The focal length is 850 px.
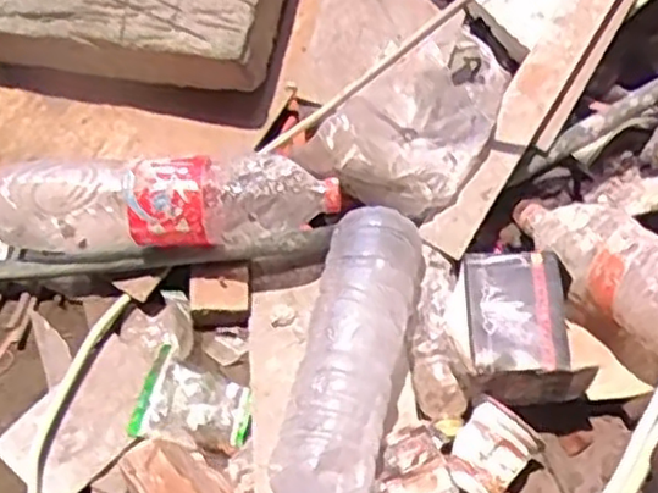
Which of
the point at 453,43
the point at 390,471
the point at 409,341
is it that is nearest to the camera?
the point at 390,471

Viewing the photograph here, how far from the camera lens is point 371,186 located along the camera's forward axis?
0.82 meters

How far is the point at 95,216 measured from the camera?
0.80m

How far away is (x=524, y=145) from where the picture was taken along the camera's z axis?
838mm

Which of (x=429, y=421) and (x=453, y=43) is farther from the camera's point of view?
(x=453, y=43)

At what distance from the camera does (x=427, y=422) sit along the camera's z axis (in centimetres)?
74.3

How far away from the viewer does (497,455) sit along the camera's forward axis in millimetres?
733

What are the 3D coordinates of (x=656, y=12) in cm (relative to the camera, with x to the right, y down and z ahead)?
(34.4, -24.6, 89.2)

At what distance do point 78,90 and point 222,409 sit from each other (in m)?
0.38

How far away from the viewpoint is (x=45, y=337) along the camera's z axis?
2.726 feet

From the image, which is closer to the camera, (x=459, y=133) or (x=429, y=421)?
(x=429, y=421)

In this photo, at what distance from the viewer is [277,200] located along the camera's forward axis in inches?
30.52

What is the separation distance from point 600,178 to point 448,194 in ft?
0.54

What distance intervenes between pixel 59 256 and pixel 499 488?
1.500 ft

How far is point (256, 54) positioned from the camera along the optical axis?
2.840 feet

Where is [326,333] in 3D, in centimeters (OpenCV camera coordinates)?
(-0.2, 7.5, 73.1)

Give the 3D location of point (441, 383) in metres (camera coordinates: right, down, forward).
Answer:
(0.103, 0.126, 0.778)

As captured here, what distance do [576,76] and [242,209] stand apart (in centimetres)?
36.1

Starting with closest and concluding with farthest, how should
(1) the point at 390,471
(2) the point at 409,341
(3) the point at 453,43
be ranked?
(1) the point at 390,471 < (2) the point at 409,341 < (3) the point at 453,43

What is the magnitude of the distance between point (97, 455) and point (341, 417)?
0.23 metres

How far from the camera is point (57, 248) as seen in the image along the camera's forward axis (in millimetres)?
811

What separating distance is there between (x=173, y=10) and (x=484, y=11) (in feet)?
1.02

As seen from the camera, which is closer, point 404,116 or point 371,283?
point 371,283
